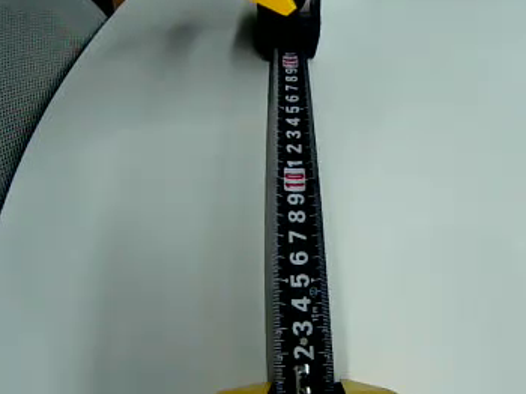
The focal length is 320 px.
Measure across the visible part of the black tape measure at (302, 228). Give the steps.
True size ≈ 2.2 cm
Opposite edges: (270, 230), (322, 227)
Size in the image = sqrt((322 - 270)^2 + (230 - 227)^2) = 52 px
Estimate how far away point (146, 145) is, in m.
0.18
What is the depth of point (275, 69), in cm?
18.5
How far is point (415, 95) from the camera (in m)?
0.19
